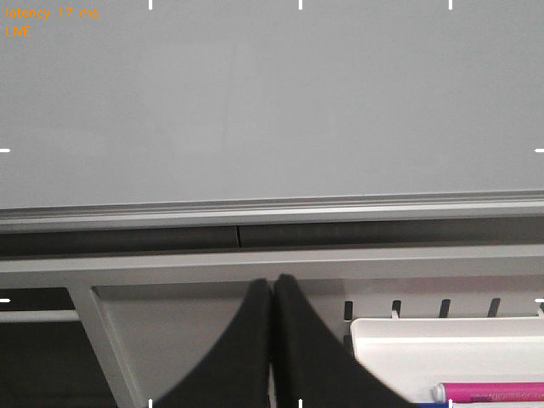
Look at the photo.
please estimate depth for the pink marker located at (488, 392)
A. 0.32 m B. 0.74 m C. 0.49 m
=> A
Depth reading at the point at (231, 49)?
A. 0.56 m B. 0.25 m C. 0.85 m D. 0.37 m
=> B
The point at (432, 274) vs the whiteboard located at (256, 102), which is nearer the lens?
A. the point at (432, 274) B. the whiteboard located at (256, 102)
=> B
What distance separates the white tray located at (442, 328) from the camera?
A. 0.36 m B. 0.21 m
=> A
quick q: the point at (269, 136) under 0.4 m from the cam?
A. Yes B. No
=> A
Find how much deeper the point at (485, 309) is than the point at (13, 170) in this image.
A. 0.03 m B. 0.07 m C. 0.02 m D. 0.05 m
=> B
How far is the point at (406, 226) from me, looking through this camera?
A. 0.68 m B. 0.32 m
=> B
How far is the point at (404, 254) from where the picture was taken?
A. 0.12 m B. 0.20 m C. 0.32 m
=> C
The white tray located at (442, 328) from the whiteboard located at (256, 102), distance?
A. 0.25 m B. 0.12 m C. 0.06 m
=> A
